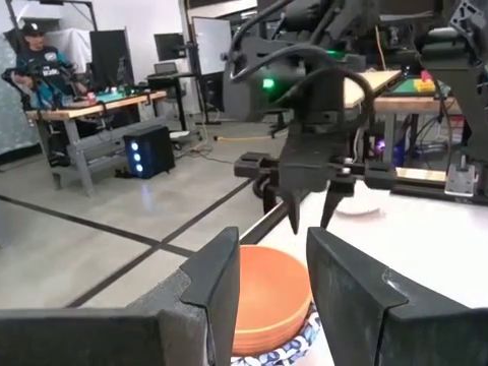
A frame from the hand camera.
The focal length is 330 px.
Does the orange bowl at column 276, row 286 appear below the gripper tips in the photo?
Yes.
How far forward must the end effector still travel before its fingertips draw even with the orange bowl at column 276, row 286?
About 245 mm.
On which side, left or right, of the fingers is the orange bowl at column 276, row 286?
Right.
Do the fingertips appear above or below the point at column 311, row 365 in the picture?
Above.
